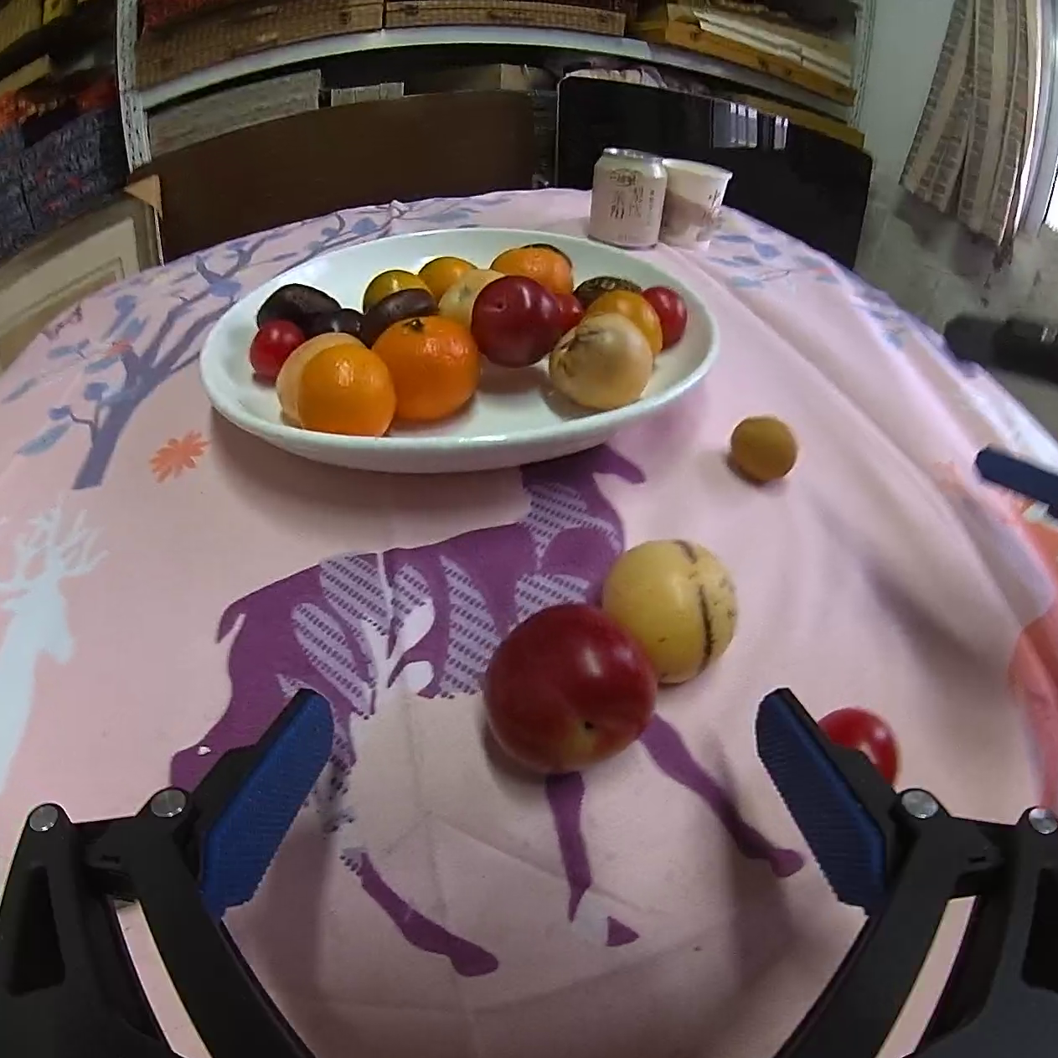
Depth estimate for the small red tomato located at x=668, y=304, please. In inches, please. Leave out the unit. 9.2
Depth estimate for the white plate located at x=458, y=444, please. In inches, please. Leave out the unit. 5.9
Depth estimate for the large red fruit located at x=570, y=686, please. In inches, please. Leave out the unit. 4.3
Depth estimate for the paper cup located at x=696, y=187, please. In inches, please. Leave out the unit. 14.5
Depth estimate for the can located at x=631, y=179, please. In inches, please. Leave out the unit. 13.7
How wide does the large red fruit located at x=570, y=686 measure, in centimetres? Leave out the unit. 3.9
